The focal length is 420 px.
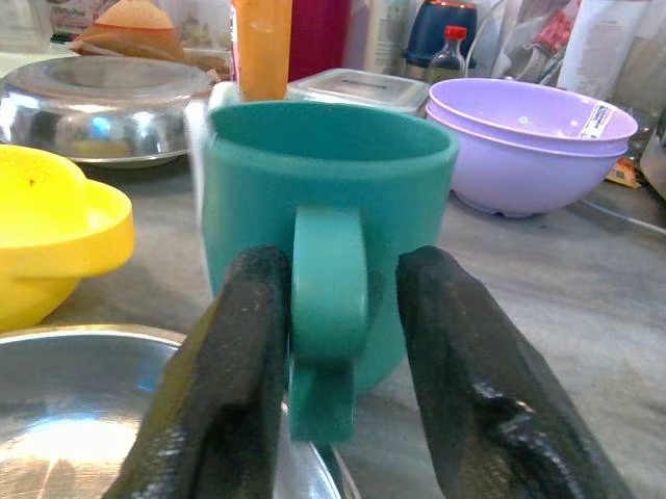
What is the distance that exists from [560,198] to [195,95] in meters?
0.262

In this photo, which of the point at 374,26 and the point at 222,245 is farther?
the point at 374,26

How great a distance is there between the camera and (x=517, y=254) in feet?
0.849

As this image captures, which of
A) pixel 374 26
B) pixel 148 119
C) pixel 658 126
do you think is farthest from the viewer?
pixel 374 26

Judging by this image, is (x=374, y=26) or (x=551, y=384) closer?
(x=551, y=384)

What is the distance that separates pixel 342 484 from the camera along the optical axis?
0.095 meters

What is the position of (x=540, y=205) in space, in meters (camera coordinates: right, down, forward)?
(0.139, -0.027, 0.282)

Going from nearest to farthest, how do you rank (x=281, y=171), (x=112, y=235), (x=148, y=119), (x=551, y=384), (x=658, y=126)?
(x=551, y=384)
(x=281, y=171)
(x=112, y=235)
(x=148, y=119)
(x=658, y=126)

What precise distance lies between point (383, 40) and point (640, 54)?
276 millimetres

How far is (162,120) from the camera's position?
28.4cm

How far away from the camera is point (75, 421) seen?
130mm

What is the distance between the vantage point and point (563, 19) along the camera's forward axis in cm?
43.3

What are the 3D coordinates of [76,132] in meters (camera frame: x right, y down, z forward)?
(-0.169, -0.075, 0.275)

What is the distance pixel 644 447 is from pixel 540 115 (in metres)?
0.259

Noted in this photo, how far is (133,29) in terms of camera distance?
16.52 inches

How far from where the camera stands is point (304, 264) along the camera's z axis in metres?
0.083

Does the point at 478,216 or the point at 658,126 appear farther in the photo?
the point at 658,126

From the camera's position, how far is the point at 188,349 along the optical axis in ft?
0.206

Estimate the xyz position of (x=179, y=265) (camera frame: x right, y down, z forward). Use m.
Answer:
(-0.080, 0.010, 0.218)

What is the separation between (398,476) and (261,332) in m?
0.095

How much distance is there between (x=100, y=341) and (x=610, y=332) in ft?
0.725

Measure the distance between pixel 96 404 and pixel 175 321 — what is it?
55 millimetres

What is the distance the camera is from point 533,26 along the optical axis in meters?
0.452
